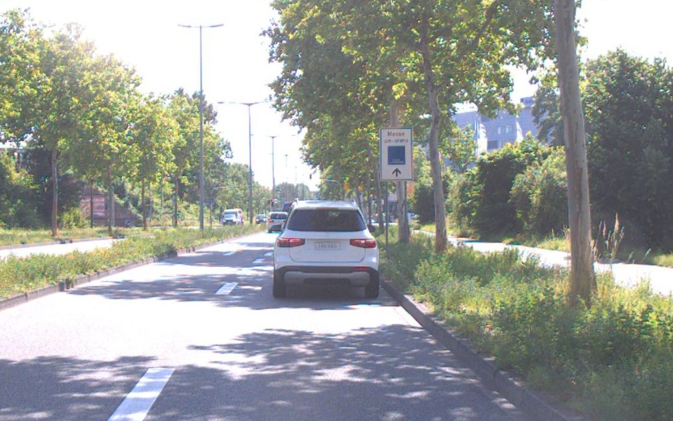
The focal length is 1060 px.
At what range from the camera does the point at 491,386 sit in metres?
9.24

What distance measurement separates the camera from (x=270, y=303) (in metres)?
16.6

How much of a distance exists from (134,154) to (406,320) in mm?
65048

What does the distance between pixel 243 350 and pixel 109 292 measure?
25.2 ft

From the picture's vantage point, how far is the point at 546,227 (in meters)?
48.1

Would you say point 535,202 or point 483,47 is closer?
point 483,47

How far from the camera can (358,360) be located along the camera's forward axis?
1066 centimetres

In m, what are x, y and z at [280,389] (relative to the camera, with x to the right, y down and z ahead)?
(-0.47, 1.43, 8.86)

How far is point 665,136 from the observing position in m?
33.8

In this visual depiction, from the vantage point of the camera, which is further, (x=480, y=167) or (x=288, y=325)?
(x=480, y=167)

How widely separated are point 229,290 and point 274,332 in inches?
262

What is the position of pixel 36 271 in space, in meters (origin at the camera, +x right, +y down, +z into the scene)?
(-5.18, 1.01, 18.06)

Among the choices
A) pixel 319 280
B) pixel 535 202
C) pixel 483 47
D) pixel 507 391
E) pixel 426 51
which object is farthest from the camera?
pixel 535 202

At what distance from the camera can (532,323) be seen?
9735mm

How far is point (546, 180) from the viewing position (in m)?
47.3

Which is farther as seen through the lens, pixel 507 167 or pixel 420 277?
pixel 507 167

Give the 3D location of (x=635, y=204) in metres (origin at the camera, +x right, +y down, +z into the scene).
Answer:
(9.57, -0.20, 34.42)

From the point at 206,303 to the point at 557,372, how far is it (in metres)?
9.56

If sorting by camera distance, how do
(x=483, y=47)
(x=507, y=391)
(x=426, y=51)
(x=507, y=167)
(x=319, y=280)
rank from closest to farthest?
(x=507, y=391)
(x=319, y=280)
(x=426, y=51)
(x=483, y=47)
(x=507, y=167)

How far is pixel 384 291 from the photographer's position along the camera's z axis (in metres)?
19.2

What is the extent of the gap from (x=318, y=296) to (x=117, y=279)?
5825 millimetres

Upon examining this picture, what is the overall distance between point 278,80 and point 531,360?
33809 millimetres

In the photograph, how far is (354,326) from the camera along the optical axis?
13.7 metres
